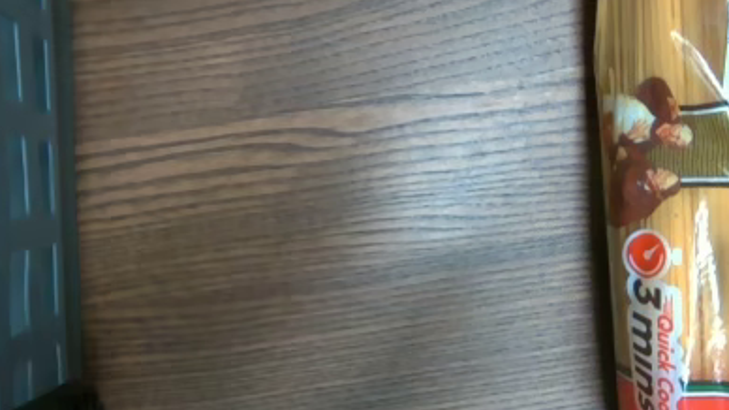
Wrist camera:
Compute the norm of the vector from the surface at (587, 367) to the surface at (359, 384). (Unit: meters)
0.102
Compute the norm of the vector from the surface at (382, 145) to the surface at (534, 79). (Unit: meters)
0.073
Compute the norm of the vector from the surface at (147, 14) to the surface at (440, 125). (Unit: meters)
0.135
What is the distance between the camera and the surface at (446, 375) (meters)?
0.269
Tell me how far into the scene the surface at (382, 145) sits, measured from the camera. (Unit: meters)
0.267
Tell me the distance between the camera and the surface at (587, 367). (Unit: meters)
0.267
